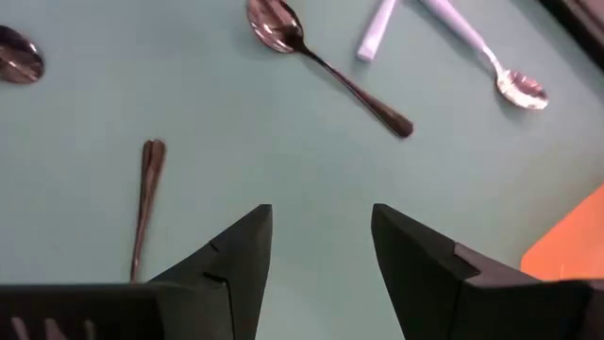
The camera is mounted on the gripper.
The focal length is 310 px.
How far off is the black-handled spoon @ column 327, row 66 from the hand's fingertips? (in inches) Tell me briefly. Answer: I'd put it at 7.2 inches.
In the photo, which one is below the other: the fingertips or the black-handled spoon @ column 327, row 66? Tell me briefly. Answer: The fingertips appear below the black-handled spoon @ column 327, row 66 in the photo.
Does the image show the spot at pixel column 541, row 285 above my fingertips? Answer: No.
